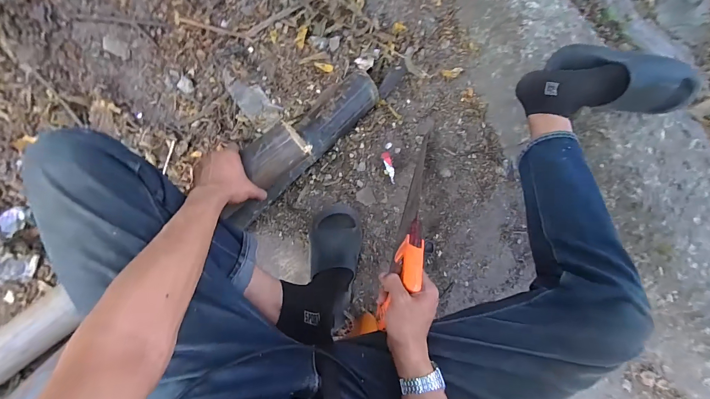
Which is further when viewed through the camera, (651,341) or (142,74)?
(651,341)

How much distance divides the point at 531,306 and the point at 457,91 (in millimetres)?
580

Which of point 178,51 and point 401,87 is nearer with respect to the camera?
point 178,51

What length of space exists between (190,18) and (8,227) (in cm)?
55.7

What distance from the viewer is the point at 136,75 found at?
2.204 feet

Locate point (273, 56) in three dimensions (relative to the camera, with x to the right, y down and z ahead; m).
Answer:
(-0.187, -0.326, 0.721)

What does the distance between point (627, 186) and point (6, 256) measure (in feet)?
4.37

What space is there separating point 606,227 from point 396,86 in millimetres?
538

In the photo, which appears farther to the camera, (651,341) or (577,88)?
(651,341)

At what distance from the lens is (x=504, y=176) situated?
0.84 meters

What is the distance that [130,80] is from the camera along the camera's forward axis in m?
0.67

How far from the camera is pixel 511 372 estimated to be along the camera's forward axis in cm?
43.2

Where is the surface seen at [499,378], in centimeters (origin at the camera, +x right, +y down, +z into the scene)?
(19.9, 24.6, 43.5)

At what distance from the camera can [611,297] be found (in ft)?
1.48

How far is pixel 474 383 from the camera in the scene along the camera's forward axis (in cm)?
44.1

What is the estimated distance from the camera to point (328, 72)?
755mm

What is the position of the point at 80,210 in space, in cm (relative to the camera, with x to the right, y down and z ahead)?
(-33.5, 1.4, 38.6)

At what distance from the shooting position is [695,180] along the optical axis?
2.466 feet

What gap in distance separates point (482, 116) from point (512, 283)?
43.7cm

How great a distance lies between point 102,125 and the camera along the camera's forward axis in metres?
0.65

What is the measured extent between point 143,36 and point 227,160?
37.9 centimetres
